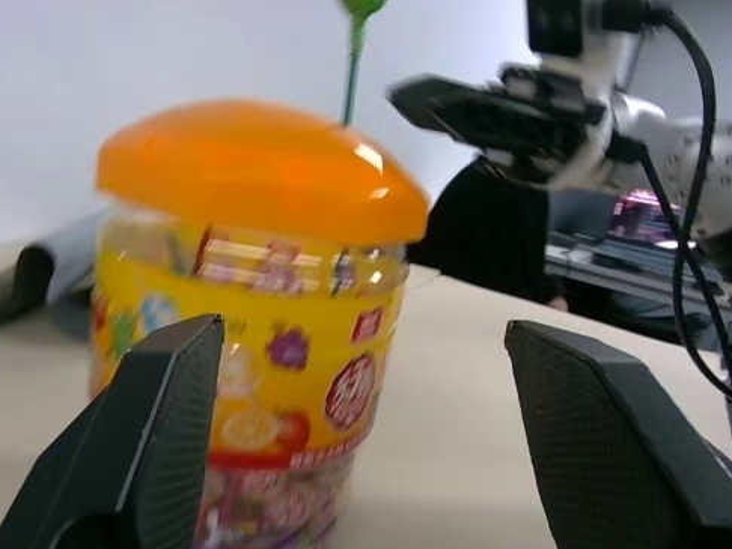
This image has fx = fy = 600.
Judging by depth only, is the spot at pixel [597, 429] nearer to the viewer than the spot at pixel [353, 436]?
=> Yes
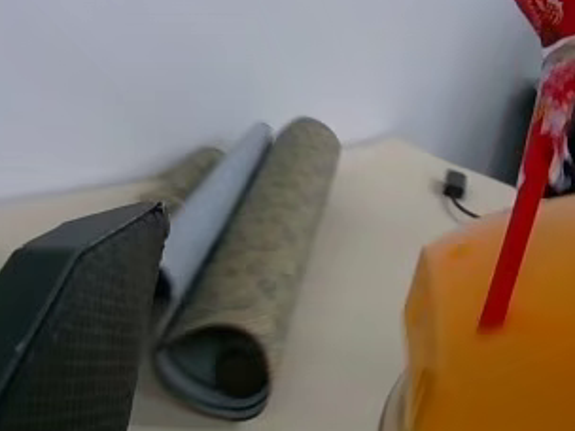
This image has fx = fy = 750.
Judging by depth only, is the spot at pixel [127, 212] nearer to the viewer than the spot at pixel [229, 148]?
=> Yes
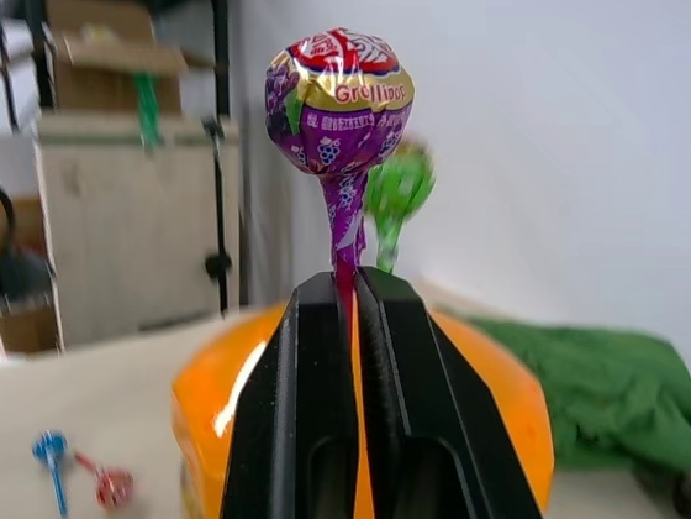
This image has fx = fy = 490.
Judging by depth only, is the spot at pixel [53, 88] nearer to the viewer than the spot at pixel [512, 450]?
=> No
